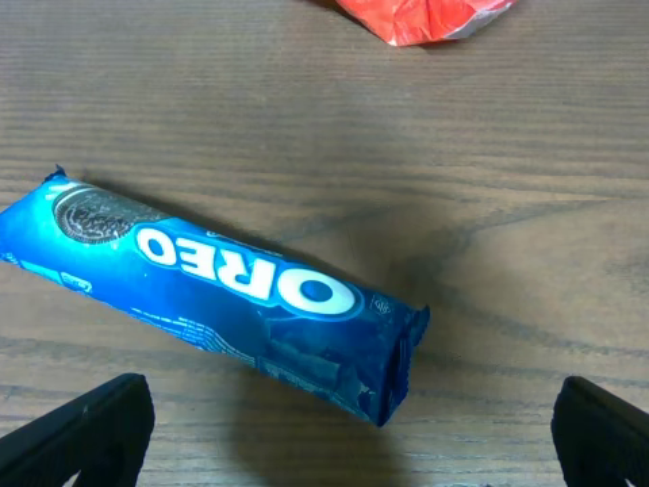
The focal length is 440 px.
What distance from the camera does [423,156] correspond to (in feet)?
0.732

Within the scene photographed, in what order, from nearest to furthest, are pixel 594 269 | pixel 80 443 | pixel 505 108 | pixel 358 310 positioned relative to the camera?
pixel 80 443
pixel 358 310
pixel 594 269
pixel 505 108

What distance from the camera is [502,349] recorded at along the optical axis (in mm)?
188

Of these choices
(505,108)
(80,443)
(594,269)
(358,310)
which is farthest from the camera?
(505,108)

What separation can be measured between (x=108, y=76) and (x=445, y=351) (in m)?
0.234

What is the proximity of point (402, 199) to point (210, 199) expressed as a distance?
0.096m

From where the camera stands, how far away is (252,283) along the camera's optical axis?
0.537 ft

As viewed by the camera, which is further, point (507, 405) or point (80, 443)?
point (507, 405)

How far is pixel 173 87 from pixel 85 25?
76mm

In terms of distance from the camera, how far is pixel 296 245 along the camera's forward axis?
21.1cm

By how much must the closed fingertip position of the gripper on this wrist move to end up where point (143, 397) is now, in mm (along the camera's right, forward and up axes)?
(-43, 2, 1)

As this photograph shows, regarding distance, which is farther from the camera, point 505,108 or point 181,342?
point 505,108

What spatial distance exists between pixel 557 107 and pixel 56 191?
24.4 centimetres

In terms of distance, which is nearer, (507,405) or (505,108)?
(507,405)

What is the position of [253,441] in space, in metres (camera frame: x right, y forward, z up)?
(-0.029, 0.183, -0.082)

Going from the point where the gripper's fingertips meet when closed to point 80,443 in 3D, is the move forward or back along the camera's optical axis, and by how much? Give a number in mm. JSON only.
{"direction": "back", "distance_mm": 20}

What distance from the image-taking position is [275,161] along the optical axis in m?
0.228

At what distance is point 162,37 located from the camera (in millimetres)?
262

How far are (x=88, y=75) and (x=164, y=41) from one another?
0.152ft

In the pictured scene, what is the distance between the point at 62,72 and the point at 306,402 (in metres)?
0.228

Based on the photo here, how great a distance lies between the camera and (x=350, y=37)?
253 mm

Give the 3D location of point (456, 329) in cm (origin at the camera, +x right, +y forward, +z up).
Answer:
(5.9, 19.2, -3.8)

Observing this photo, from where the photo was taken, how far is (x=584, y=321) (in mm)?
189

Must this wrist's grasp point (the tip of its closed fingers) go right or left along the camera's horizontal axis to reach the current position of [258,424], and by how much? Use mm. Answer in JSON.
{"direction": "left", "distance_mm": 32}

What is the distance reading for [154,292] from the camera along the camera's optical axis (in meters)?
0.171

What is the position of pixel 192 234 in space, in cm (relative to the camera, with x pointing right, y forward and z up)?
(-5.1, 17.3, 0.3)

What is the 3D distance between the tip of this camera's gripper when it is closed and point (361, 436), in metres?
0.098
